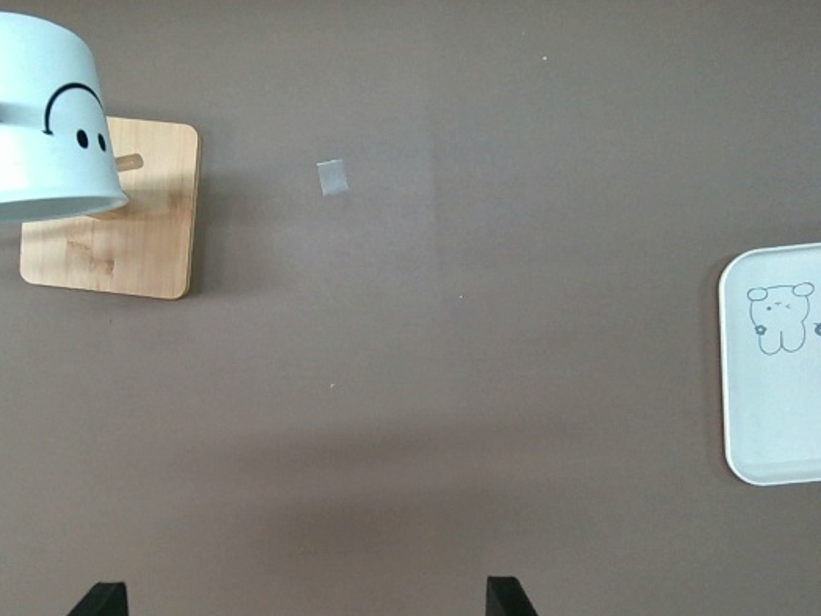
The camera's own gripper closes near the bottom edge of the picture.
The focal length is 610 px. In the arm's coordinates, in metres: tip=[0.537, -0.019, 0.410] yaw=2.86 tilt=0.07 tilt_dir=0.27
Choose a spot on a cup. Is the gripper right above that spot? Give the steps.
Cup: pixel (16, 130)
Spot straight below the gripper: (364, 375)
Error right in the image ≈ -0.154 m
Error up in the image ≈ 0.161 m
Image right, in the arm's axes = (cos(yaw), sin(yaw)) = (cos(2.86), sin(2.86)) = (-0.961, 0.278)
Image up, in the arm's axes = (-sin(yaw), cos(yaw)) = (-0.278, -0.961)
Move = error right × image right + error up × image up = -0.154 × (-0.961, 0.278) + 0.161 × (-0.278, -0.961) = (0.103, -0.198) m
Goal = tip + move = (0.537, -0.019) + (0.103, -0.198) = (0.640, -0.217) m
Distance to move = √(0.103² + (-0.198)²) = 0.223 m
Lined up (within 0.02 m)? 0.223 ≥ 0.02, so no
